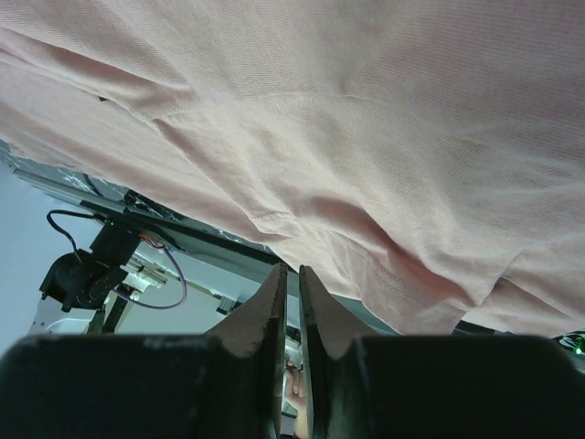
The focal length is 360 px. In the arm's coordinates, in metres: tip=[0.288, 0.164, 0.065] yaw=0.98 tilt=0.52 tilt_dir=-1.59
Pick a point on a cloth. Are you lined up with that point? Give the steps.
Cloth: at (393, 142)
Spot straight below the gripper: (337, 178)
Gap right in the image ≈ 0.019 m
Gap up in the image ≈ 0.045 m
Image right, in the arm's axes = (cos(yaw), sin(yaw)) = (cos(0.98), sin(0.98)) = (0.557, 0.830)
Image up, in the arm's axes = (-sin(yaw), cos(yaw)) = (-0.830, 0.557)
Move = gap right × image right + gap up × image up = 0.019 × (0.557, 0.830) + 0.045 × (-0.830, 0.557) = (-0.027, 0.041) m
Goal = tip + move = (0.288, 0.164) + (-0.027, 0.041) = (0.261, 0.205) m
Distance to move = √((-0.027)² + 0.041²) = 0.049 m
Lined up (within 0.02 m)? 0.049 ≥ 0.02, so no
